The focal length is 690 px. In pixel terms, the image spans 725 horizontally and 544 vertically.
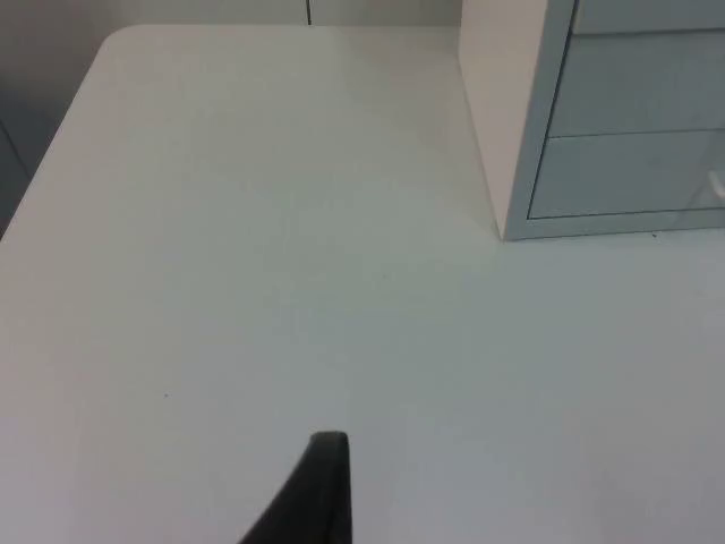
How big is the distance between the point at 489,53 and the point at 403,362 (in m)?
0.259

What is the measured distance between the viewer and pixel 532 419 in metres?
0.441

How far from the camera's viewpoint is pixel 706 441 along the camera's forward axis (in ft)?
1.413

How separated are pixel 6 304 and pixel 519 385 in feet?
1.205

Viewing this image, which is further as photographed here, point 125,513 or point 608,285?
point 608,285

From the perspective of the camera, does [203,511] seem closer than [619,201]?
Yes

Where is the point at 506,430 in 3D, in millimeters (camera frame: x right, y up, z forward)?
(88, -91, 437)

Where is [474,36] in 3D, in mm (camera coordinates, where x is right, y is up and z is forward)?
(94, 218, 614)

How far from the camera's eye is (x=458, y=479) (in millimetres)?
415

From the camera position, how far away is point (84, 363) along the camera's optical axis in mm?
472

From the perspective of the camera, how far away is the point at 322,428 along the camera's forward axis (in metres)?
0.438

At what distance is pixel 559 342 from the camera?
0.481 m

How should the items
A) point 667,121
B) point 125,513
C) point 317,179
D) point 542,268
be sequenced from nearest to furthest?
point 125,513
point 667,121
point 542,268
point 317,179

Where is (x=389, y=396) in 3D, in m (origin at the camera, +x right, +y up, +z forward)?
(0.015, -0.073, 0.454)

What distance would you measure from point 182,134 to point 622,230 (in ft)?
1.275

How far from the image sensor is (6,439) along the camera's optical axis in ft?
1.426

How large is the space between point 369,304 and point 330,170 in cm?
15.3

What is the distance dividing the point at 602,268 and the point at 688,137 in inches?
4.25

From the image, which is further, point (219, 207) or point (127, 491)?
point (219, 207)

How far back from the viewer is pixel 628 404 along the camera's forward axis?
44.9 cm

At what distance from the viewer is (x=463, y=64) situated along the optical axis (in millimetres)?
675

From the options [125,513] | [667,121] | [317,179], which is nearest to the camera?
[125,513]

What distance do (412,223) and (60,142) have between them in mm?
328
